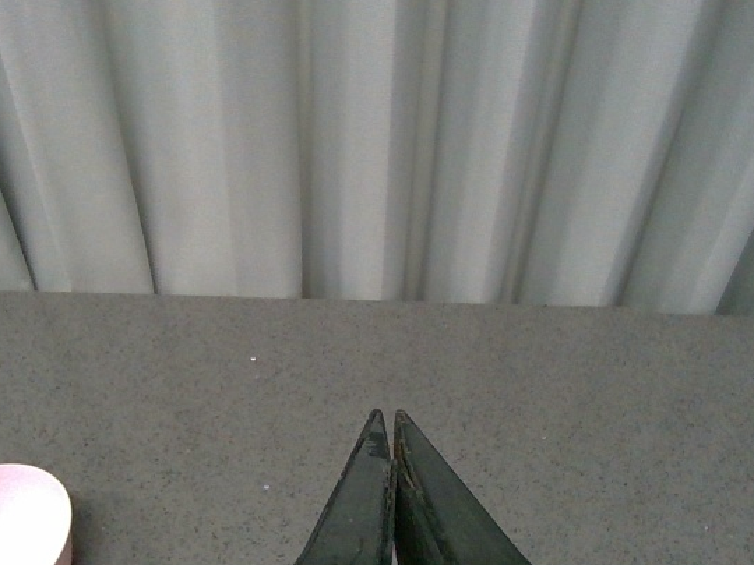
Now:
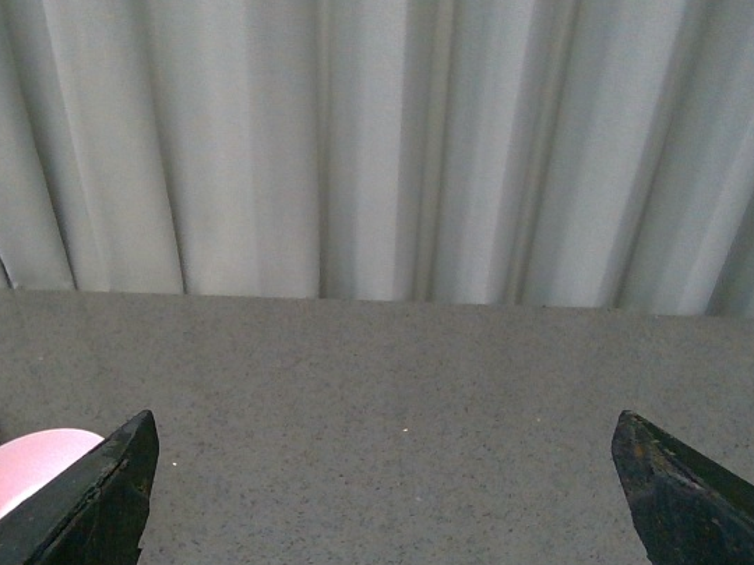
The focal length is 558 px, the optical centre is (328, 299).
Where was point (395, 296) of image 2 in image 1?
[385, 294]
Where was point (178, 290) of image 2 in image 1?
[147, 290]
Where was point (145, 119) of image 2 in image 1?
[104, 101]
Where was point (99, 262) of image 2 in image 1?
[60, 261]
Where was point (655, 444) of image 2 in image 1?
on the gripper
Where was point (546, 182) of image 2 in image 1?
[549, 170]
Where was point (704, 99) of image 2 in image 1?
[724, 79]
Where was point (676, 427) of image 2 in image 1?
[694, 445]
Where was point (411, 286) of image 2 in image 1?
[401, 284]
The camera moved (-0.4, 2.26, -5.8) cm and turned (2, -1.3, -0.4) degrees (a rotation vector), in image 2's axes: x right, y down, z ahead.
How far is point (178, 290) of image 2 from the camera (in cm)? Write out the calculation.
Match in image 1: (147, 290)
Lens distortion: small
With the camera's turn undone = (147, 290) rotated by (-2, 1.3, 0.4) degrees = (161, 308)
Parallax in y = 308 - 290 = 18 px
Pixels from centre = 308 - 299 = 9 px
Depth = (focal length * move down - pixels from centre * move ahead) / parallax = (558 * 2.26 - 9 * (-5.8)) / 18 = (1261.08 - (-52.2)) / 18 = 1313.28 / 18 = 73.0 cm
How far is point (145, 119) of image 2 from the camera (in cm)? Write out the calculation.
Match in image 1: (104, 101)
Lens distortion: small
With the camera's turn undone = (104, 101) rotated by (-2, 1.3, 0.4) degrees = (122, 123)
Parallax in x = 122 - 145 = -23 px
Pixels from centre = 122 - 328 = -206 px
Depth = (focal length * move right - pixels from centre * move ahead) / parallax = (558 * (-0.4) - (-206) * (-5.8)) / (-23) = (-223.2 - 1194.8) / (-23) = -1418 / (-23) = 61.7 cm
